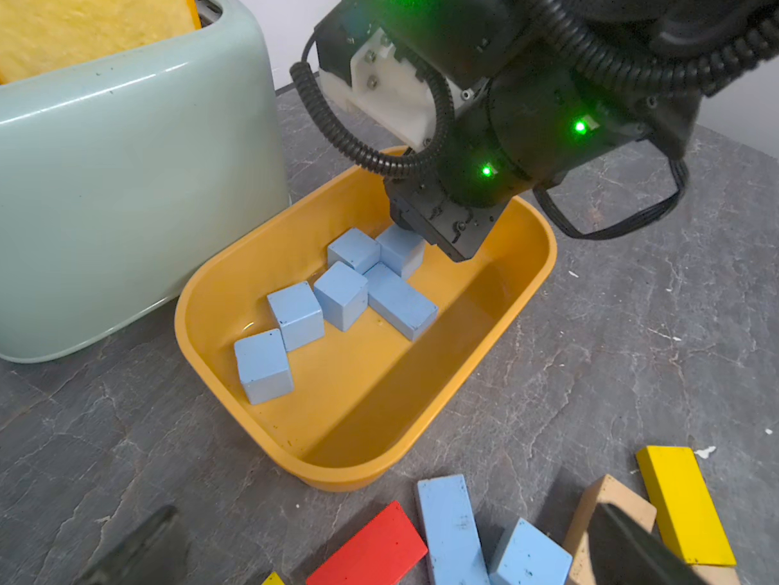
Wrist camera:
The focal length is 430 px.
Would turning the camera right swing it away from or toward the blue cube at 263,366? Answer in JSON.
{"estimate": "away from"}

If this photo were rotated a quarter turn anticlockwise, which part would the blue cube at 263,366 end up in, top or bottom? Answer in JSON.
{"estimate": "bottom"}

